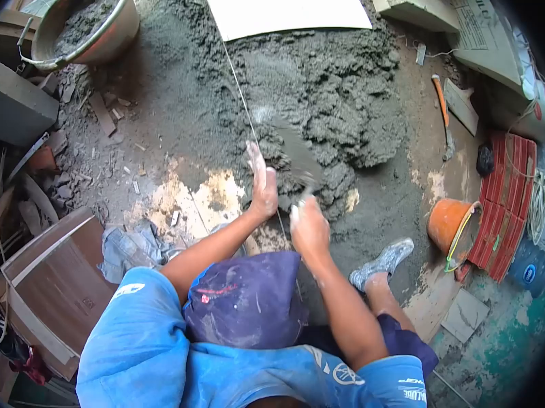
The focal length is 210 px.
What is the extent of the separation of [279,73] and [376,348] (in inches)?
22.50

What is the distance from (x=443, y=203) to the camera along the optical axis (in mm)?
653

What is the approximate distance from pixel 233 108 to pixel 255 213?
0.810 feet

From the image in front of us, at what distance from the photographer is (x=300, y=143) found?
420mm

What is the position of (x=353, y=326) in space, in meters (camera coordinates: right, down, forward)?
(0.144, 0.207, 0.295)

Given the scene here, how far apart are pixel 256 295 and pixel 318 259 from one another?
0.698ft

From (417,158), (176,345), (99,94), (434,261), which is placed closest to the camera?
(176,345)

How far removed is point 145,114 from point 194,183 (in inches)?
8.83

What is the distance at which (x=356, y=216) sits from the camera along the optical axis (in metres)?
0.61

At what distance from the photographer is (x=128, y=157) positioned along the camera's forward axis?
43.7 centimetres

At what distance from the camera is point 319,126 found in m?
0.45

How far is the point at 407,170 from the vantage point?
2.012ft

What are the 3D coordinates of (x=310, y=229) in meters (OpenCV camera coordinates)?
(0.073, 0.049, 0.398)

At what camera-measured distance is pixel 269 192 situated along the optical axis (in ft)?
1.28

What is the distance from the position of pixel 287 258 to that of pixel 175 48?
0.53 meters

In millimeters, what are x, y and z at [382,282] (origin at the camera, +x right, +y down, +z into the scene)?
(363, 250, 581)

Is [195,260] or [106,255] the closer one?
[195,260]

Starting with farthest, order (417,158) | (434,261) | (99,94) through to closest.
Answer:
(434,261)
(417,158)
(99,94)

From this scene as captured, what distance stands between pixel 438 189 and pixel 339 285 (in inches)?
28.07

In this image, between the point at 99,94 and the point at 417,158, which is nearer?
the point at 99,94

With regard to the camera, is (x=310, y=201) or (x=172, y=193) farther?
(x=172, y=193)

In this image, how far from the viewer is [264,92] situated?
406mm

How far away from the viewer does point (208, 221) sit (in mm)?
546
